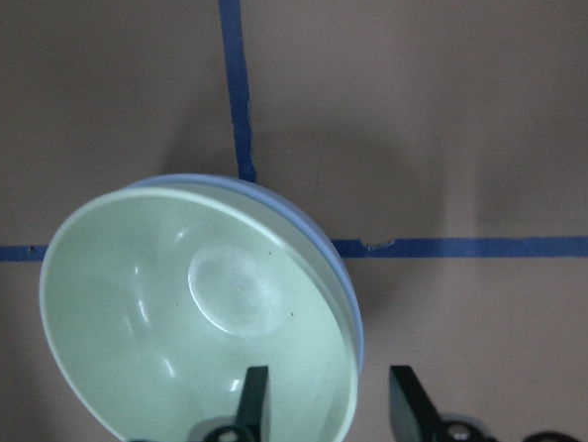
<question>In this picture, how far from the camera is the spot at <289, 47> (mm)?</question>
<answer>208mm</answer>
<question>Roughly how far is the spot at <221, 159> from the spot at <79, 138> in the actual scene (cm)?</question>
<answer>7.9cm</answer>
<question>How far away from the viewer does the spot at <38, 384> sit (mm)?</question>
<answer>303mm</answer>
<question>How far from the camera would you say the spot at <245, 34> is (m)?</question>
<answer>0.210m</answer>
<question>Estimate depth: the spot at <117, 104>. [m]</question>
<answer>0.234m</answer>
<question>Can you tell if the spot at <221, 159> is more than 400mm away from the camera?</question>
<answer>no</answer>
